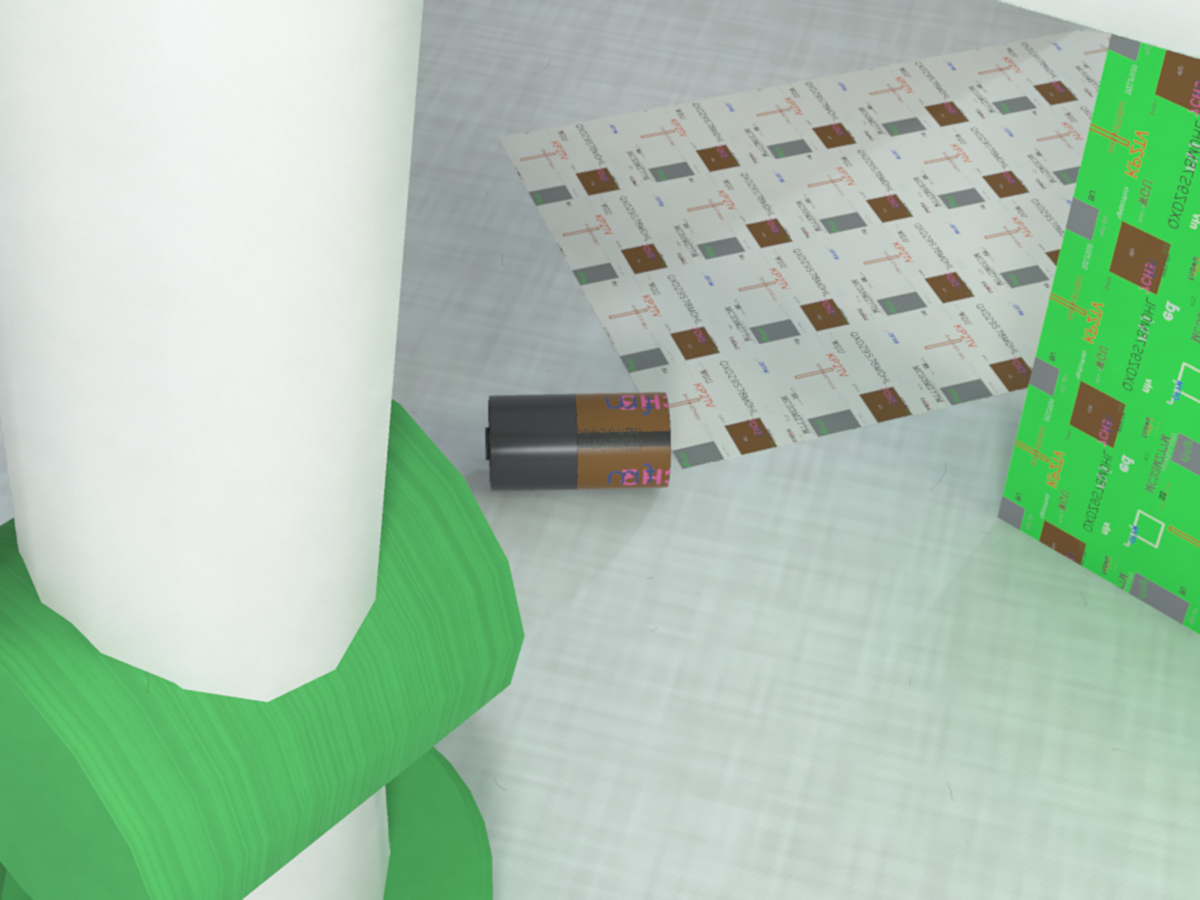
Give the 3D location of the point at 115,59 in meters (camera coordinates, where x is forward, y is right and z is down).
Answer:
(0.299, -0.072, -0.058)

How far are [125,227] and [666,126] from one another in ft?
1.815

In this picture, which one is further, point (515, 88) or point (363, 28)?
point (515, 88)

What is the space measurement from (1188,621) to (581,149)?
1.074ft

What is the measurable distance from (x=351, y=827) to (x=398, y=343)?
0.289 m

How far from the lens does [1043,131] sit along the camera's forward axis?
86.4cm

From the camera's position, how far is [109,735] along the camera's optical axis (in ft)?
1.348

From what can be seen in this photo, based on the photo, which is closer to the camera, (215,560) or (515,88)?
(215,560)

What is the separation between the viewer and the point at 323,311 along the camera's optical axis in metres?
0.352

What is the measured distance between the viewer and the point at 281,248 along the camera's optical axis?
13.11 inches

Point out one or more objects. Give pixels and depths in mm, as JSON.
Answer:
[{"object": "battery", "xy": [578, 441], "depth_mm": 676}]

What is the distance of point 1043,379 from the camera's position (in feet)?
2.121

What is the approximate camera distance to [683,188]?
0.827 m

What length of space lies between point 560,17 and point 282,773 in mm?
552

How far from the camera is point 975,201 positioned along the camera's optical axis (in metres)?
0.826

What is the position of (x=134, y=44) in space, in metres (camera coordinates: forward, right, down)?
(0.296, -0.068, -0.059)

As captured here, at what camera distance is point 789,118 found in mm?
865

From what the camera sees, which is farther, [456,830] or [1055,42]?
[1055,42]
